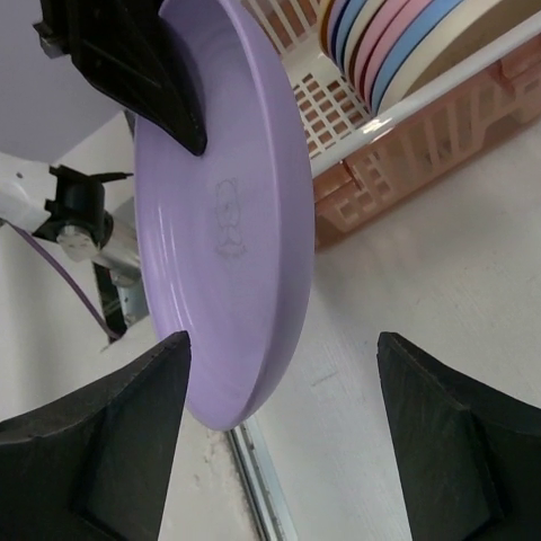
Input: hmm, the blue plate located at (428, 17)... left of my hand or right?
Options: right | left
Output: right
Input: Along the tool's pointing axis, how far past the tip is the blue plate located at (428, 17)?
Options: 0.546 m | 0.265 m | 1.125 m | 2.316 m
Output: 0.265 m
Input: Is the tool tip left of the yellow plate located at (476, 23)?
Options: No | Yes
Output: Yes
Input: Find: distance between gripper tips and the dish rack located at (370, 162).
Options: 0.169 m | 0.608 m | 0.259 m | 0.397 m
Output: 0.259 m
